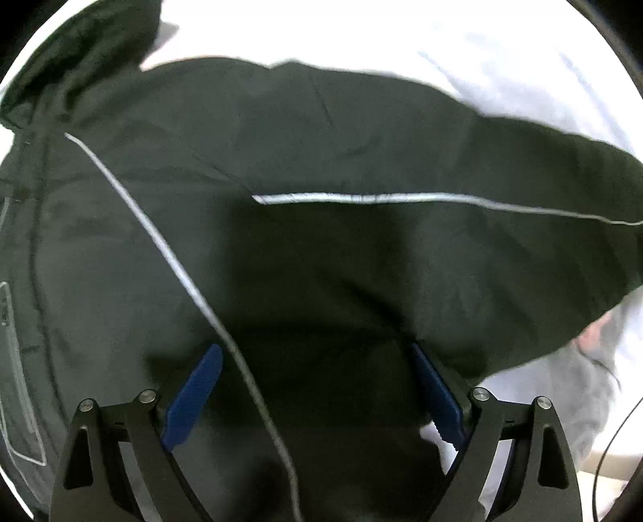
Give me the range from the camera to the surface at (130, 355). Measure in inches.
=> About 3.8 in.
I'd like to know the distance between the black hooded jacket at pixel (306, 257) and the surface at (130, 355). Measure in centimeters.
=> About 10.5 cm.
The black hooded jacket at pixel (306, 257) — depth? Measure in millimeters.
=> About 116 mm.
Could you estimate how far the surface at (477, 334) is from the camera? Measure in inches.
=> About 4.6 in.
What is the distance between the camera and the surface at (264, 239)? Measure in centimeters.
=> About 11.4 cm.
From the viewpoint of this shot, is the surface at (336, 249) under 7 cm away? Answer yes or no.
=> No.
